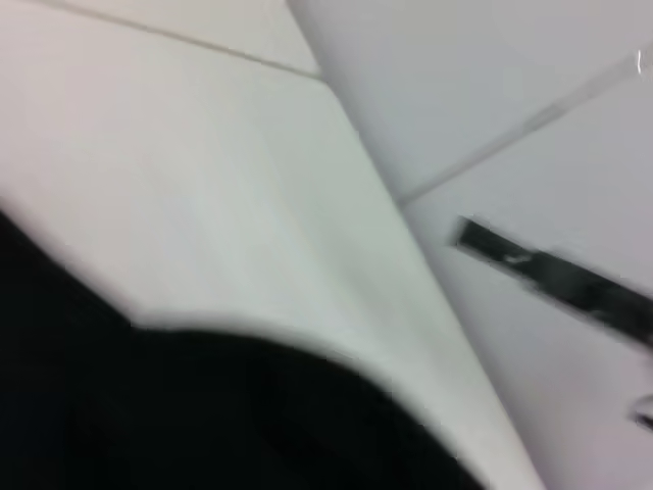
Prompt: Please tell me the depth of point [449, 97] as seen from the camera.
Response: 26.3 in.

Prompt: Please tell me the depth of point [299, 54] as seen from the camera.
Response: 25.7 in.

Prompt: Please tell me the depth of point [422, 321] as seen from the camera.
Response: 23.4 in.

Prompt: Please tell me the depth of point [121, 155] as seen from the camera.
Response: 13.4 in.

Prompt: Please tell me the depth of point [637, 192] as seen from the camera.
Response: 24.0 in.

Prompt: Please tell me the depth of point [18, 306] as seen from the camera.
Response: 9.2 in.

